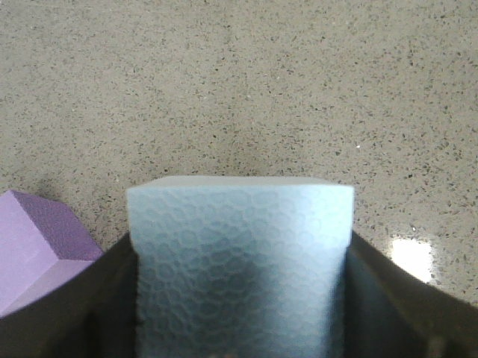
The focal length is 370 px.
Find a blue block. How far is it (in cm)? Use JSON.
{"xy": [241, 253], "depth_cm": 9.4}
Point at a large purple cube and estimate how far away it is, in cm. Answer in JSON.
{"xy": [47, 246], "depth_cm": 21.5}
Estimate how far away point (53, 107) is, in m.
0.316
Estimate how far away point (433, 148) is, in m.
0.258
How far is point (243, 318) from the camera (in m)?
0.094
